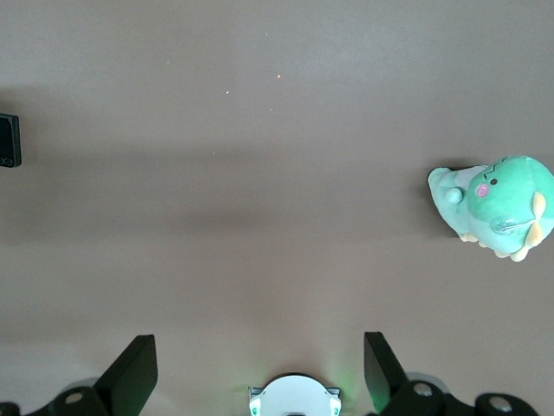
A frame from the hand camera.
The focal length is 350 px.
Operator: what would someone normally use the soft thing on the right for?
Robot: It's a stuffed toy, normally used for playing with or cuddling.
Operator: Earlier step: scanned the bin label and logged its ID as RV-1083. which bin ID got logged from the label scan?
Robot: RV-1083
Operator: Which object lies further away from the lens, the spot at (56, 15) or the spot at (162, 352)? Answer in a sentence.
Robot: It would be the spot at (162, 352).
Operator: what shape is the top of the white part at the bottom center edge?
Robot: Rounded, like a dome
Operator: Is the spot at pixel (4, 140) nearer to the point the photo was taken from than the green plush dinosaur at pixel (496, 205)?
Robot: No.
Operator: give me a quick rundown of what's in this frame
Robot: A plain greyish surface with a mint-green plush toy on the right, a dark object cut off at the left edge, and black gripper parts with a white, green-lit piece along the bottom.
Operator: Tell me the distance from the viewpoint to the spot at (253, 10). Measure in cm. Answer in a sentence.
Robot: The depth is 50.8 centimetres.
